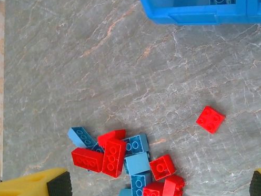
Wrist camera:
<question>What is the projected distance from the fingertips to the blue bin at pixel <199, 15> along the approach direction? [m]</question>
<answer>0.248 m</answer>
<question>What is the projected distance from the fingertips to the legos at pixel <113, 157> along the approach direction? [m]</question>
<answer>0.220 m</answer>
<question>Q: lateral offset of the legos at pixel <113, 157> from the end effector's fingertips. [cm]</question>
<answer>left 8.3 cm</answer>
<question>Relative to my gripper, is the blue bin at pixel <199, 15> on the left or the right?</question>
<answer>right</answer>
